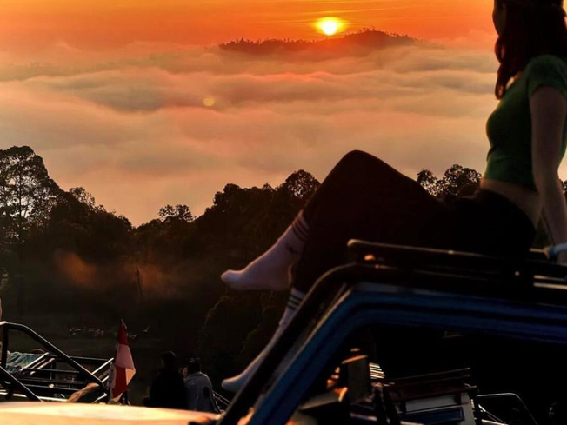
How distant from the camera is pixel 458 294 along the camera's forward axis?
221 cm

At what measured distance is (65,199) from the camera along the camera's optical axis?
48.1 meters

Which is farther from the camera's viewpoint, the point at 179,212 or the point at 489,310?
the point at 179,212

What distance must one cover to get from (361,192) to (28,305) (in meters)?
41.4

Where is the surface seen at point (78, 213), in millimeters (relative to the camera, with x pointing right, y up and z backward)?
(-10492, -45, -48266)

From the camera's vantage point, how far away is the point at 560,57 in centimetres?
305

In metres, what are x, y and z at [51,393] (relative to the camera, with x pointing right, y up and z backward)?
(-2.14, -1.67, -8.69)

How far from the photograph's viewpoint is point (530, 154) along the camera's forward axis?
10.1 ft

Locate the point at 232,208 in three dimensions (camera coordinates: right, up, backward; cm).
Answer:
(-211, 18, -3907)

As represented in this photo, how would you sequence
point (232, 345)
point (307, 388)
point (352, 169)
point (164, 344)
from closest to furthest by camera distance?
1. point (307, 388)
2. point (352, 169)
3. point (232, 345)
4. point (164, 344)

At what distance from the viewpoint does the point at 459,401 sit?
406 cm

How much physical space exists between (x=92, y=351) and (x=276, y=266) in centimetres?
3771

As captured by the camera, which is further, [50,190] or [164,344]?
[50,190]

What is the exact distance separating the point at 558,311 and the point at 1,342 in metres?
7.40

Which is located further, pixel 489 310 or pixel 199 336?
pixel 199 336

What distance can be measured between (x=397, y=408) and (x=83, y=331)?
3971 centimetres

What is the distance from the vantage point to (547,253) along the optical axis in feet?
8.81

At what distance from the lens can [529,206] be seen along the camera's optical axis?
3.08m

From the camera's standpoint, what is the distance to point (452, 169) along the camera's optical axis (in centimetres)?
2740

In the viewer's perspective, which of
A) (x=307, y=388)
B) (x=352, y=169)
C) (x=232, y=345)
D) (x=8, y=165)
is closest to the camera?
(x=307, y=388)

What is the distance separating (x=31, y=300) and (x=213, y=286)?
30.4ft

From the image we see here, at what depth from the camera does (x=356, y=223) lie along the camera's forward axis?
2872mm

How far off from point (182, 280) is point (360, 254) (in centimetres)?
3822
